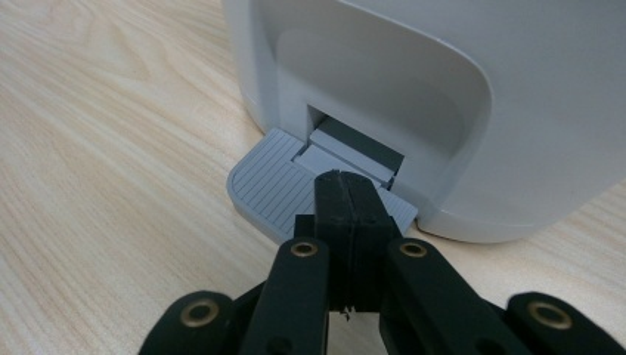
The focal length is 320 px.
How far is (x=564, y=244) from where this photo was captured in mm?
125

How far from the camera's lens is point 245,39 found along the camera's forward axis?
104 mm

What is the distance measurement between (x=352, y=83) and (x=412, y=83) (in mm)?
19

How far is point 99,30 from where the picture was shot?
20.4cm

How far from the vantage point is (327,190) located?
0.091 meters

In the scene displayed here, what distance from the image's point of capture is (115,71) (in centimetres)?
17.9

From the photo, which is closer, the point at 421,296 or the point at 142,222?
the point at 421,296

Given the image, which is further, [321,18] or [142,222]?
[142,222]

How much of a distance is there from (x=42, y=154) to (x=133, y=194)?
0.167ft

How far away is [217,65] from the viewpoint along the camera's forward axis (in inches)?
7.33

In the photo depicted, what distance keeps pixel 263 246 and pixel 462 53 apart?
0.293ft

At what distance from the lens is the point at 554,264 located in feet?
0.394

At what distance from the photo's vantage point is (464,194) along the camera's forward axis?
3.79 inches

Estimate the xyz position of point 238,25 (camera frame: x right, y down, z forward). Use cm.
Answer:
(-2.4, -4.9, 10.4)

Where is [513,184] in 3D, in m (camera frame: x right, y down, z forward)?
(0.055, 0.002, 0.087)

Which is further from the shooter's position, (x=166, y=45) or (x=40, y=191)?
(x=166, y=45)

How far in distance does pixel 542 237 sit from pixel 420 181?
6.3cm
